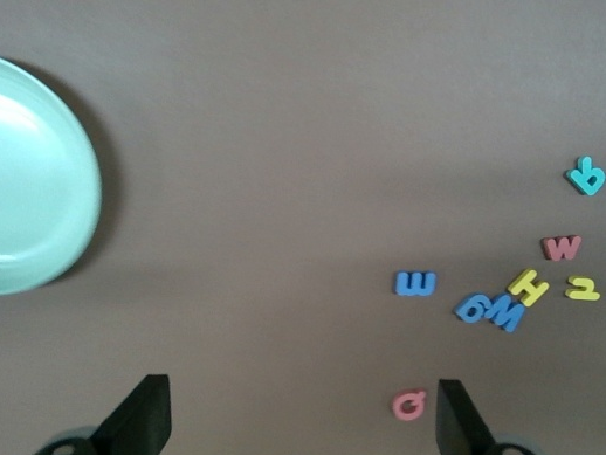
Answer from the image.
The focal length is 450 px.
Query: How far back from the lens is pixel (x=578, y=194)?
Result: about 43.0 centimetres
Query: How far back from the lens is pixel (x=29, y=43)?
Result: about 38.2 centimetres
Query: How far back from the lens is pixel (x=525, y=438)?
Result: about 49.3 centimetres
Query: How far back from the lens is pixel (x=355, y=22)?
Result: about 38.6 centimetres
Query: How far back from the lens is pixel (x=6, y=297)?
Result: about 43.0 centimetres
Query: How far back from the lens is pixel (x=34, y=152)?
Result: about 39.6 centimetres
